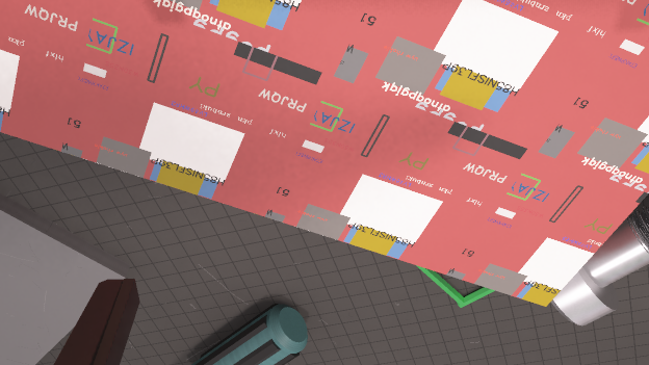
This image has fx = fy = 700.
**How much left-right adjustment before the fingers are lined up with the bolt? (Unit: cm)**
Right by 10.3 cm

**how far forward must the claw go to be level with the bolt
(Unit: cm)**
10.9 cm

**Hey, is the hand aimed at the surface at 504,216 to within about 3.8 cm?**
No

